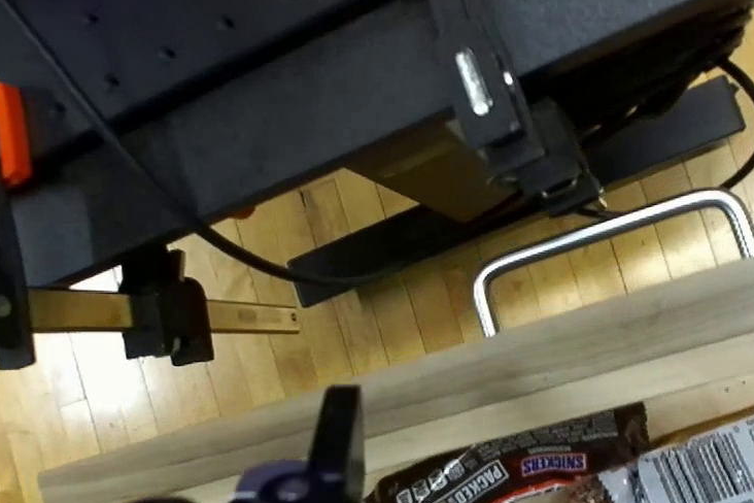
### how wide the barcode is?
about 3.2 centimetres

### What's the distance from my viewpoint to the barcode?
about 29.3 centimetres

